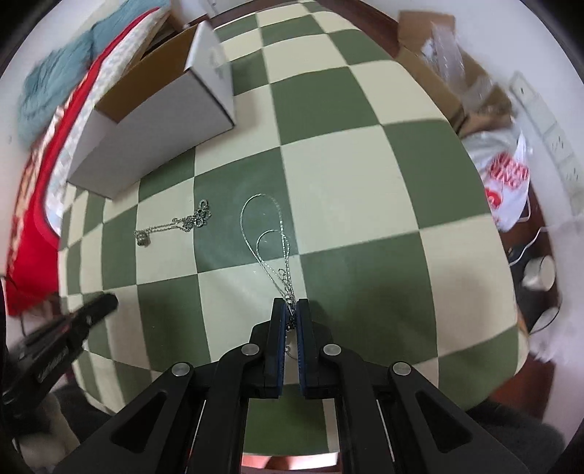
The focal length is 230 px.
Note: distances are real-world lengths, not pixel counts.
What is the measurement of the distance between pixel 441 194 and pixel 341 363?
11.9 cm

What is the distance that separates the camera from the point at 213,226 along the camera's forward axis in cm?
15.3

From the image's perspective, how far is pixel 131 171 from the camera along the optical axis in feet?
0.560

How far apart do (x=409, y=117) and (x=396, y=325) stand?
14.5 centimetres

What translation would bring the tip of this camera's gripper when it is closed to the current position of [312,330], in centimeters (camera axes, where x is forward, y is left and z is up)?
(-4.3, -0.8, 0.3)

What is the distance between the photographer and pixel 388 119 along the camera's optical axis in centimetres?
13.3

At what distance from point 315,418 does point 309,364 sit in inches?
3.40

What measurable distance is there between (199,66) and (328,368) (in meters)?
0.182

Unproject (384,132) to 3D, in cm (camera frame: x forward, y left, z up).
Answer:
(13.2, -6.6, 8.0)

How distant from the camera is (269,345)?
0.077m

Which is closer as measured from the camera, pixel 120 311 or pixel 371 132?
pixel 371 132

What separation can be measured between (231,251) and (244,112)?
12.0 cm

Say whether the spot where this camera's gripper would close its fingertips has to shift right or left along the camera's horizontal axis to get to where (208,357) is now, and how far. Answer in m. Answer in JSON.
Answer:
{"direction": "left", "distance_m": 0.059}

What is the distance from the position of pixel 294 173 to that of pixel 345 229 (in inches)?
1.98

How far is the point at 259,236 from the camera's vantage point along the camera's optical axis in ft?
0.468

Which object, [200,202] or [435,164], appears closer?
[435,164]

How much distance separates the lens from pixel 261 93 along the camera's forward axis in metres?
0.164

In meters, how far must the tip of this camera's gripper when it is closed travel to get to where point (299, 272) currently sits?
0.023

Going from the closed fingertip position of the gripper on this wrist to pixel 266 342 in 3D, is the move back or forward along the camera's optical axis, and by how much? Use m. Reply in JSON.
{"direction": "back", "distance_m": 0.050}

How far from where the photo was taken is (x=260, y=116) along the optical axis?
15.9 cm

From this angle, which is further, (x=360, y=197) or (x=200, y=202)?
(x=200, y=202)

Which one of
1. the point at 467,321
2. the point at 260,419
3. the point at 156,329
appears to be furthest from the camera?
the point at 156,329

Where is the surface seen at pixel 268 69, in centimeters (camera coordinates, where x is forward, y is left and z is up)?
(16.9, 2.2, 17.6)

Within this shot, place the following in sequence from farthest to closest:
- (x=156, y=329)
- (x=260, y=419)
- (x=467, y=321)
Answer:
(x=156, y=329)
(x=260, y=419)
(x=467, y=321)

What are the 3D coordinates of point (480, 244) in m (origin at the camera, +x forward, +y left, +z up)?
(0.105, -0.121, 0.002)

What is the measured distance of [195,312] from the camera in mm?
147

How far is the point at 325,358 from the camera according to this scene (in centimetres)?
6.8
